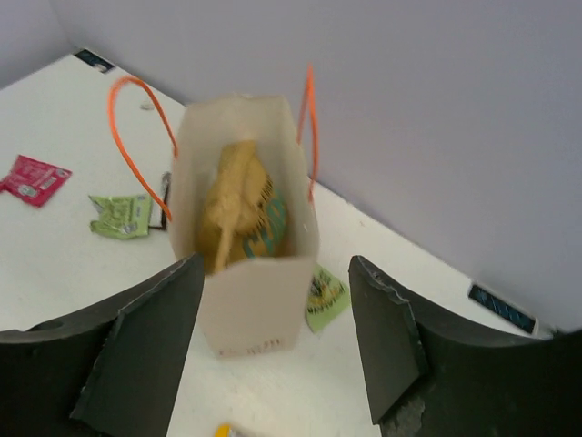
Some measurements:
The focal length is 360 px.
### How far would I have to move to get from the point at [419, 106] to the greenish packet near [325, 295] in a straight line, in millimeters? No need to be exact.
299

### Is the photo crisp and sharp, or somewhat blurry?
The photo is somewhat blurry.

### Which has the larger distance to the camera, the greenish packet near [325, 295] or the point at [469, 360]?
greenish packet near [325, 295]

### distance camera the point at [143, 271]
I need it in millimeters. No need to be exact.
555

### the point at [419, 106] further from lens than the spot near [238, 205]
Yes or no?
Yes

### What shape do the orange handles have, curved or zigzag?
The orange handles are curved.

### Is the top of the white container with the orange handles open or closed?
The top of the white container is open.

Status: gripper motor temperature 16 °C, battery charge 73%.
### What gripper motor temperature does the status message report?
The gripper motor temperature is reported as 16 °C.

